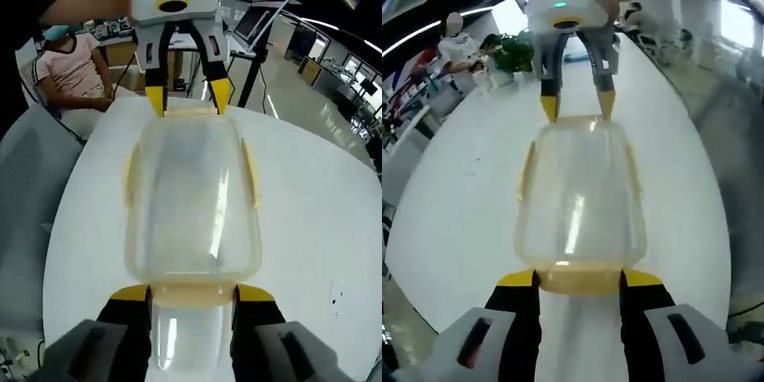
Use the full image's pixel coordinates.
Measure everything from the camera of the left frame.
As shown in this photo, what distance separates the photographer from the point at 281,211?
28.6cm

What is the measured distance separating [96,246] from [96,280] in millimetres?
54

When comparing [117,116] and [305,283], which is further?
[117,116]

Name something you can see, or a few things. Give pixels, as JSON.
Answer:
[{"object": "black stand leg", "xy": [256, 66]}]

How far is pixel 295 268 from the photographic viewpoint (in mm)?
237

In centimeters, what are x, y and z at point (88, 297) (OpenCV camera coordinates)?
(-16.3, 16.4, 18.6)

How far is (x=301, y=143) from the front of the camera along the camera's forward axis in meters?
0.40

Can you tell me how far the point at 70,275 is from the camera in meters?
0.20

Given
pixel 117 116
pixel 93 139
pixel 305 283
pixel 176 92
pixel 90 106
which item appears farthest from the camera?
pixel 176 92

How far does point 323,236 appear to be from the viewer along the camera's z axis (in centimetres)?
27.1

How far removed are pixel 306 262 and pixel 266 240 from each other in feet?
0.35

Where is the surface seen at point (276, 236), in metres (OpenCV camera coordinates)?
(0.153, 0.078, 0.263)

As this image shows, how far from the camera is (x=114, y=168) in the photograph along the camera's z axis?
11.60 inches

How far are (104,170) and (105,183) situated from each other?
3.2 cm

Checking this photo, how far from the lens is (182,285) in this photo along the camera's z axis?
103 millimetres

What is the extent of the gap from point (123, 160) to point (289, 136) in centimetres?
43.1

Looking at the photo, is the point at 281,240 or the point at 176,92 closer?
the point at 281,240

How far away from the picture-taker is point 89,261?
8.42 inches
